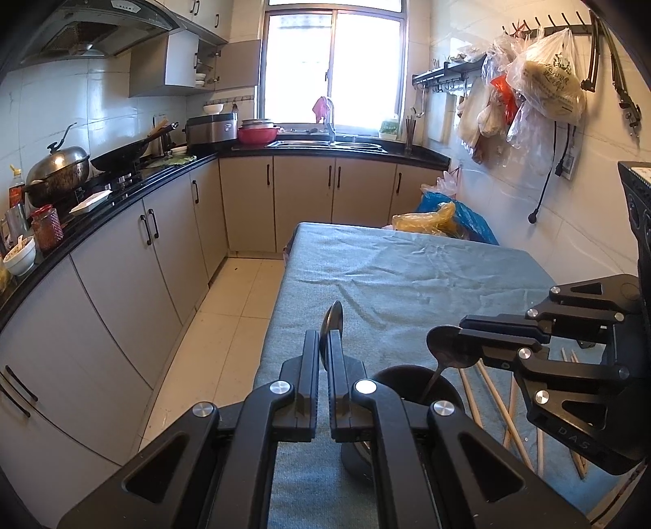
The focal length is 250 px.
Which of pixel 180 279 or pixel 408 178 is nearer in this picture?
pixel 180 279

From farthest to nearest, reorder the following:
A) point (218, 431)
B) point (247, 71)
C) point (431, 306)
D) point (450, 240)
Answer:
1. point (247, 71)
2. point (450, 240)
3. point (431, 306)
4. point (218, 431)

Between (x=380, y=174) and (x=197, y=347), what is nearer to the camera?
(x=197, y=347)

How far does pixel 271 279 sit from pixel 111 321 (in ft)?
3.46

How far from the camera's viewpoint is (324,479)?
6.55 inches

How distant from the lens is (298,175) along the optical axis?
140.0 cm

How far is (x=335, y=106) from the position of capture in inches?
65.47

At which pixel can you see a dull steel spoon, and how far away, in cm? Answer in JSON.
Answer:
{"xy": [330, 322], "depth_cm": 12.6}

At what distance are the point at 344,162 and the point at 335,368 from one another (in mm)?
1433

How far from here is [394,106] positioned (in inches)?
64.07

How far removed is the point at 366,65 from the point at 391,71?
8.14 inches

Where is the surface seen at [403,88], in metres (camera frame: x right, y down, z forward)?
(0.620, -1.421, 1.479)

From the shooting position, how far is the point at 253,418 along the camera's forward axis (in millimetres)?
63

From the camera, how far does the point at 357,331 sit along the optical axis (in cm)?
32.7

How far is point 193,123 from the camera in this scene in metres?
1.15

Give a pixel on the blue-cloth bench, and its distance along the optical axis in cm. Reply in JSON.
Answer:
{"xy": [407, 277], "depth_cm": 43.8}

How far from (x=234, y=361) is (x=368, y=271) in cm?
87.4

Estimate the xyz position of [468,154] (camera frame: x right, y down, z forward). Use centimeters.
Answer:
(77.3, -62.9, 106.0)

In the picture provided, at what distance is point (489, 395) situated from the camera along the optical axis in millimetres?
237
